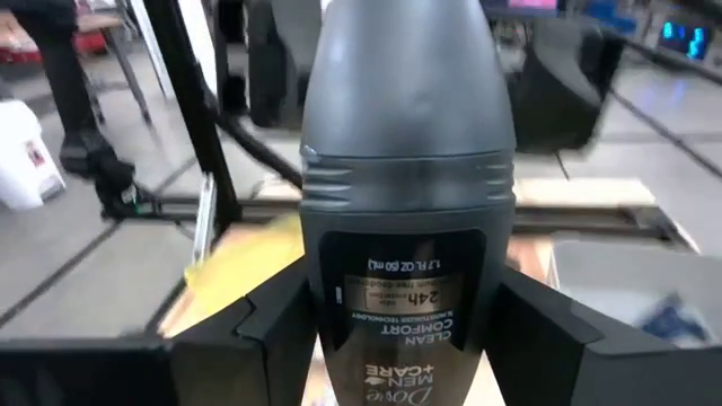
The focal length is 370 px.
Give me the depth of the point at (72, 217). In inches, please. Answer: 93.8 in
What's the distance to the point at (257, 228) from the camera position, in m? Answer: 0.675 m
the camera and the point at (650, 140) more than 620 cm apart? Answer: no
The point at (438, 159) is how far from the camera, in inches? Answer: 2.7 in
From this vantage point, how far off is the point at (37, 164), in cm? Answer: 249.1 cm
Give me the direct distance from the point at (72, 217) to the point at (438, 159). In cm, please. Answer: 300.0 cm
